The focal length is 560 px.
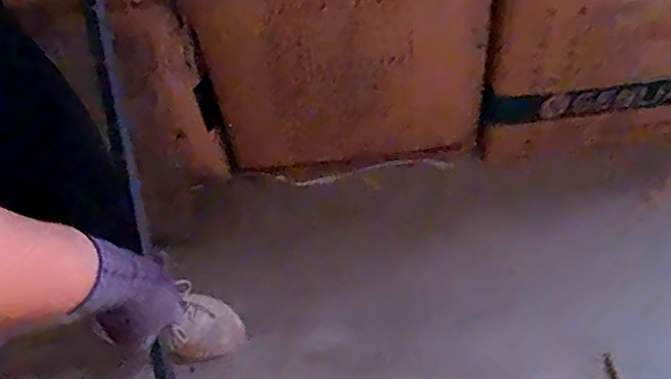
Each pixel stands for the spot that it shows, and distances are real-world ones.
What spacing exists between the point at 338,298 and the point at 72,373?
47.5 cm

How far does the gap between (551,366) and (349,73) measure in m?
0.635

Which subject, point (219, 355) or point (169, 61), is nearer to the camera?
point (219, 355)

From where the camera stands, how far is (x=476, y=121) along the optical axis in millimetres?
1140

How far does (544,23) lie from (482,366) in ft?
1.946

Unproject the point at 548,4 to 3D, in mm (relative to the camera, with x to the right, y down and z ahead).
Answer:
(362, -312, 965)

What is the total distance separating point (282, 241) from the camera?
3.543 feet

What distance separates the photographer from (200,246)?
1030mm

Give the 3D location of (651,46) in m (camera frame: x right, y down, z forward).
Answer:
(0.584, -0.263, 1.043)

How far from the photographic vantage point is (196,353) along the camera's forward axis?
0.909 meters

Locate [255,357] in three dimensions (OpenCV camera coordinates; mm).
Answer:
(-133, 280, 925)

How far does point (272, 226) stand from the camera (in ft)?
3.589

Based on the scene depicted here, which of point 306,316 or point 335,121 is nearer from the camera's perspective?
point 306,316

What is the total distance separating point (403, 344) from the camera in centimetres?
94.1

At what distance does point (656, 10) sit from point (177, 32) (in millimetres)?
838

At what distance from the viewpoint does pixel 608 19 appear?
998mm

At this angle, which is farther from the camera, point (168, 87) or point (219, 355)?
point (168, 87)

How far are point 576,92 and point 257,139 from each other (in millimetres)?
626

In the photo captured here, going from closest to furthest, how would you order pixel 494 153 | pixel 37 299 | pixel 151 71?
pixel 37 299
pixel 151 71
pixel 494 153

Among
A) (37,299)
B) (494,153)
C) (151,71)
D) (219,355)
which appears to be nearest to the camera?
(37,299)

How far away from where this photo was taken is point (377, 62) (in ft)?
3.582

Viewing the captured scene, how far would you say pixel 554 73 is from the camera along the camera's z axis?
3.452 ft

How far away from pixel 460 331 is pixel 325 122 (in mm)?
494
